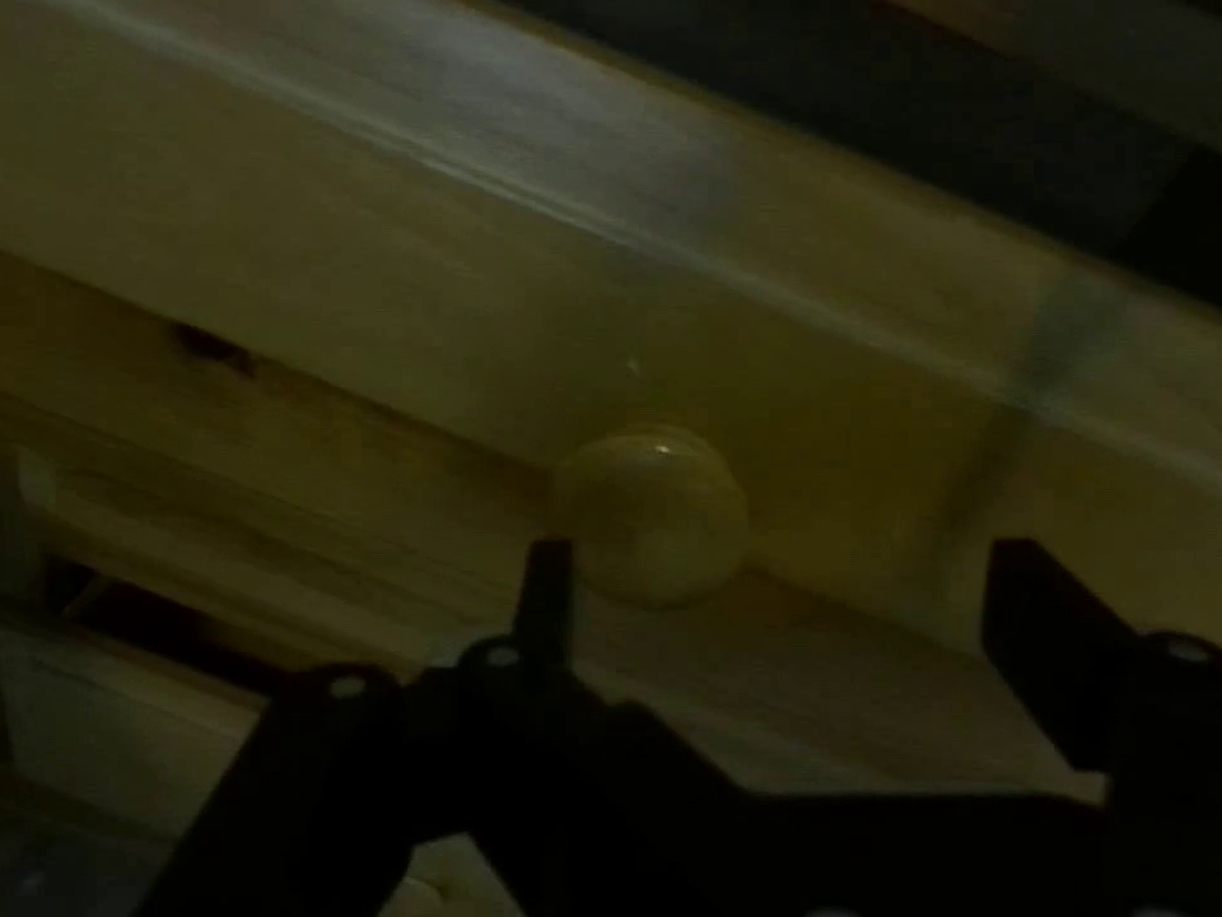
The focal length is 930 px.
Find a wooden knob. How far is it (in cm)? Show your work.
Position in the image: (658, 517)
Edge pixels: (602, 439), (701, 597)
Size in the image = sqrt((701 - 602)**2 + (597 - 439)**2) = 186 px
True size ~ 4.3 cm
Distance from the camera = focal length * true size / size in the image = 930 * 4.3 / 186 = 21.5 cm
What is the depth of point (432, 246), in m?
0.19
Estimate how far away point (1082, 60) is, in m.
0.27
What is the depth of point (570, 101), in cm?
17.5
